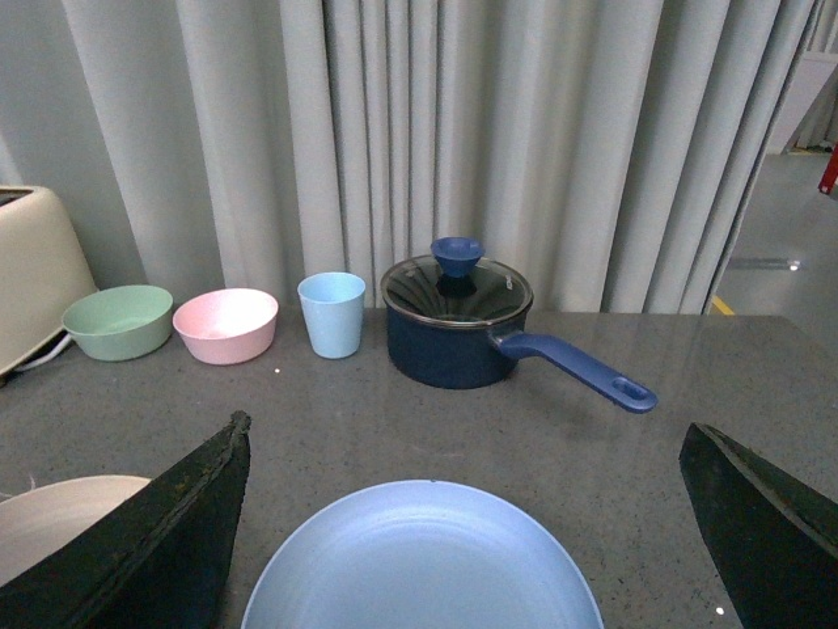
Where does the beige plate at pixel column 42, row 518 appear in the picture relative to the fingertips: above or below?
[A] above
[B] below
[B]
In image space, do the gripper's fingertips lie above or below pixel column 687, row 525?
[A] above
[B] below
[A]
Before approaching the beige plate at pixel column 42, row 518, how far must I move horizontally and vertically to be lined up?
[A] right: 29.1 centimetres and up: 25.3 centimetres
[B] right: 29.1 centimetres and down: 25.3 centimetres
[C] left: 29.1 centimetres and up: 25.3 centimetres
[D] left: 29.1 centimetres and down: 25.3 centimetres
[D]
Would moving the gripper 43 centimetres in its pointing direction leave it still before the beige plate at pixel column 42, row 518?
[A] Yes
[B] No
[B]
